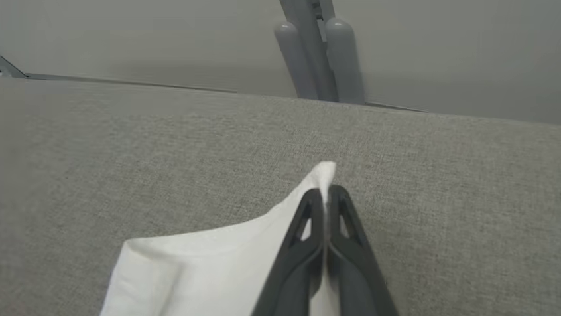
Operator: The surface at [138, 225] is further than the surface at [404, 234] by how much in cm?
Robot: The surface at [138, 225] is farther by 5.2 cm.
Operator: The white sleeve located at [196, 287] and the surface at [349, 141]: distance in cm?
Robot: Best guess: 10.5 cm.
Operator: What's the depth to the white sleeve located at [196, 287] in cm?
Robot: I'd estimate 15.2 cm.
